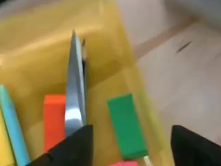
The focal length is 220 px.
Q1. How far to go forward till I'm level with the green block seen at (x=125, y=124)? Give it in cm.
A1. 5.3 cm

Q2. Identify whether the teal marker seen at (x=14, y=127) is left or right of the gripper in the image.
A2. Left

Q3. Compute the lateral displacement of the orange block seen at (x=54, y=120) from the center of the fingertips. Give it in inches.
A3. Left 2.1 in

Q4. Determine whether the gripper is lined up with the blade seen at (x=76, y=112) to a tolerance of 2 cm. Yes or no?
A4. No

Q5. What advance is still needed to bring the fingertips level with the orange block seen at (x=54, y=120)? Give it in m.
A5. 0.048 m

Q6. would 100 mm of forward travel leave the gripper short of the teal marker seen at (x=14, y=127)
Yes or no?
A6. No

